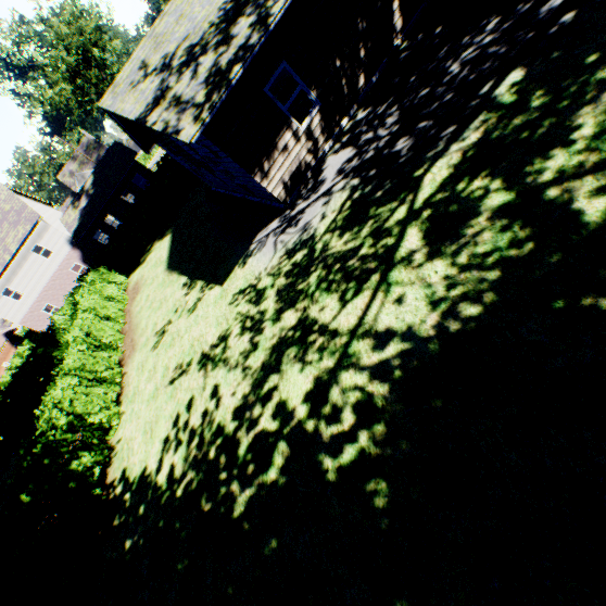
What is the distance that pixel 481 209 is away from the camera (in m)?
5.67

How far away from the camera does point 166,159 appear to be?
83.0ft

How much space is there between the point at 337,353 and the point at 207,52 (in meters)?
8.70

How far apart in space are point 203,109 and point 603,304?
8.67 metres

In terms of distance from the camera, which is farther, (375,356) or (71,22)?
(71,22)

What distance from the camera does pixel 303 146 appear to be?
10.7m

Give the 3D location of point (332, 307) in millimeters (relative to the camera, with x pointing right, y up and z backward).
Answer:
(639, -100, -7287)

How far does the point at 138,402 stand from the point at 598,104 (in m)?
14.3

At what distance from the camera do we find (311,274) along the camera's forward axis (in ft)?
27.9

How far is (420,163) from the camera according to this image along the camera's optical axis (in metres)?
7.41

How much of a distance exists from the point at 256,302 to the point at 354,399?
4.84 meters

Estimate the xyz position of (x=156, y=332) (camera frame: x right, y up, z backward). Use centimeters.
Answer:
(-610, -124, -1489)

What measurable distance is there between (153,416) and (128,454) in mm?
1374

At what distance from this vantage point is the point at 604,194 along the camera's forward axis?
4350mm

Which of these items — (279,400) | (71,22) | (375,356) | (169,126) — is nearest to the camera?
(375,356)

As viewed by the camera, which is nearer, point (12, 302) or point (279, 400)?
point (279, 400)

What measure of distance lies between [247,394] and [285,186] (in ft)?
21.2

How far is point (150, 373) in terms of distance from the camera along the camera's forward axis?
43.2 feet

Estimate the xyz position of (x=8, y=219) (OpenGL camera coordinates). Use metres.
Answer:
(-28.43, 8.06, -34.52)

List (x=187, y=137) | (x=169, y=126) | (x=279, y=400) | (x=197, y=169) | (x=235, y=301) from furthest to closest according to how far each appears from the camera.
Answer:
1. (x=197, y=169)
2. (x=235, y=301)
3. (x=169, y=126)
4. (x=187, y=137)
5. (x=279, y=400)

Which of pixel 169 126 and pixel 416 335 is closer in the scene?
pixel 416 335

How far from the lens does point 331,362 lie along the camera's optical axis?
21.5 ft

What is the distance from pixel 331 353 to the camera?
667 cm
